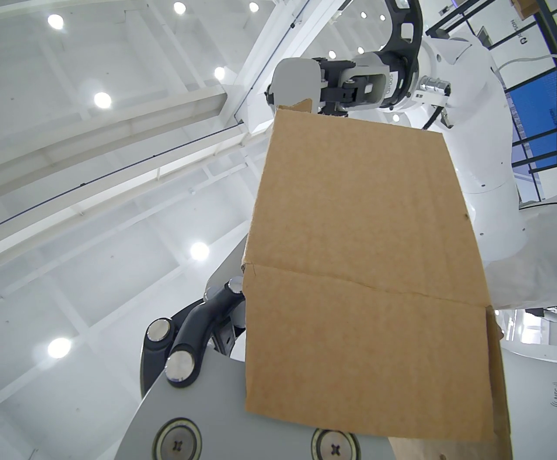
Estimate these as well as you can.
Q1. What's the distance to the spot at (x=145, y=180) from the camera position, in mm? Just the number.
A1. 3543

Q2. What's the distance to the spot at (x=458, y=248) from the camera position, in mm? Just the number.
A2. 62

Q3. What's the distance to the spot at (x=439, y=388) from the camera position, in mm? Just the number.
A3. 46

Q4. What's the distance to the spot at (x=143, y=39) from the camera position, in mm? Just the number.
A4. 3272

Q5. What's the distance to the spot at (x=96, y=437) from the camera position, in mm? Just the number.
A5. 3053

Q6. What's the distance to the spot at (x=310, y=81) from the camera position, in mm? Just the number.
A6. 176

